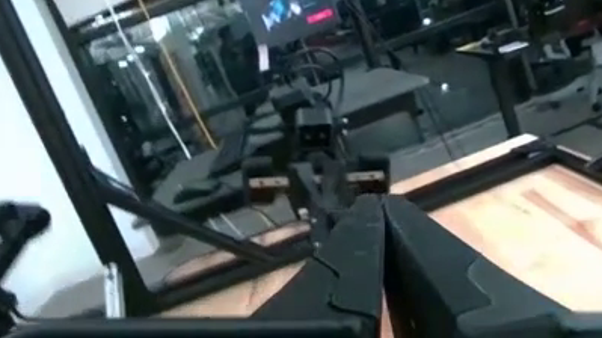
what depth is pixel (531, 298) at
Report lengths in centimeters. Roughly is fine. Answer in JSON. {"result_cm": 6}
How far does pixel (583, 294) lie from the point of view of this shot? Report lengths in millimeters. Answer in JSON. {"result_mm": 483}
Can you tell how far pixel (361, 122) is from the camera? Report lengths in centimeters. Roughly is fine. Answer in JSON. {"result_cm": 117}
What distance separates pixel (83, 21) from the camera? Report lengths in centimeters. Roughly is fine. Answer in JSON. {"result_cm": 364}
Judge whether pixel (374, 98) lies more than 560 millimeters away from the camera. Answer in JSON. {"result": true}
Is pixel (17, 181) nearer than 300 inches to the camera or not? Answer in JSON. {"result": true}
